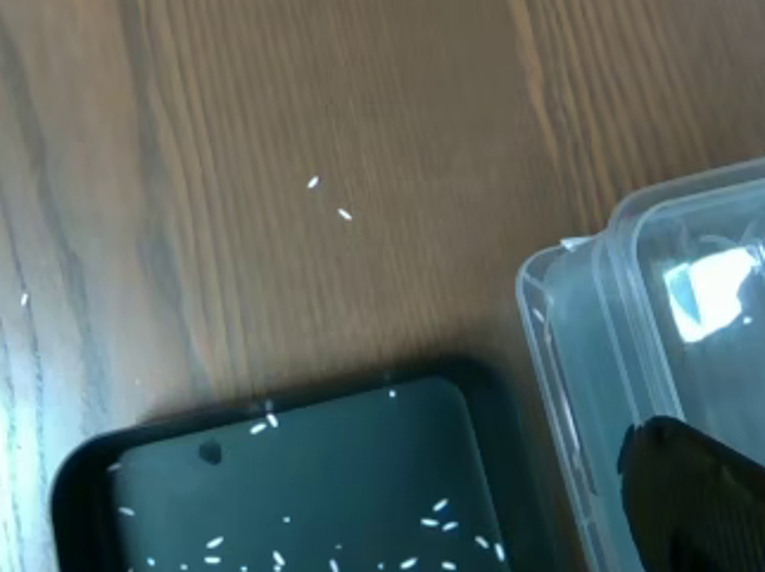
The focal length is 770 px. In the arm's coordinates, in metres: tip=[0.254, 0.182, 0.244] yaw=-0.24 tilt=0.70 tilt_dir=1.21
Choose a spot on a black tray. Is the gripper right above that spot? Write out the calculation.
Black tray: pixel (248, 509)
Going straight down, the gripper lands at: (232, 403)
Offset right in the picture ≈ 0.008 m
Offset up in the picture ≈ -0.043 m
Picture right, in the arm's axes = (cos(yaw), sin(yaw)) = (cos(-0.24), sin(-0.24)) = (0.971, -0.238)
Picture up, in the arm's axes = (-sin(yaw), cos(yaw)) = (0.238, 0.971)
Move = offset right × picture right + offset up × picture up = 0.008 × (0.971, -0.238) + (-0.043) × (0.238, 0.971) = (-0.002, -0.044) m
New position = tip + move = (0.254, 0.182) + (-0.002, -0.044) = (0.252, 0.138) m
Distance to move = √((-0.002)² + (-0.044)²) = 0.044 m
Lined up (within 0.02 m)? 0.044 ≥ 0.02, so no
